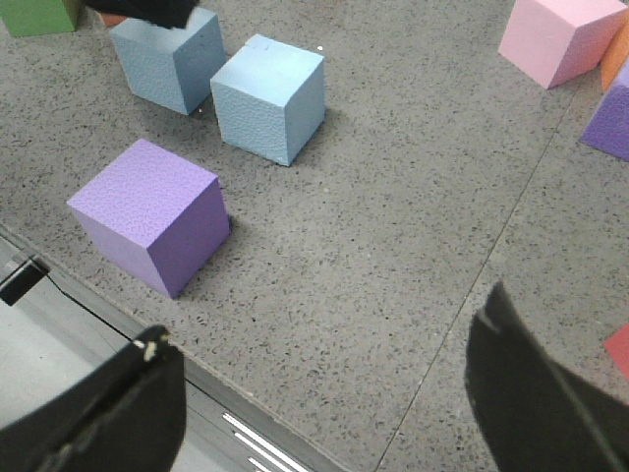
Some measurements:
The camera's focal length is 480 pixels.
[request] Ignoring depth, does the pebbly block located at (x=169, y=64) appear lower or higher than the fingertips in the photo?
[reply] The pebbly block located at (x=169, y=64) is higher in the photo.
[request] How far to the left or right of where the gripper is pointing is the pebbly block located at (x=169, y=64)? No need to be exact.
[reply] 11cm to the left.
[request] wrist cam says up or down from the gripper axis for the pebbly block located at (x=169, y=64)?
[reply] The answer is up.
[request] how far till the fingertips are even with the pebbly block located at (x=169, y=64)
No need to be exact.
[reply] Approximately 28cm.
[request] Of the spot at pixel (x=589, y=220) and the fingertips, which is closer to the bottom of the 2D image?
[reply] The fingertips are nearer the bottom of the 2D image than the spot at pixel (x=589, y=220).
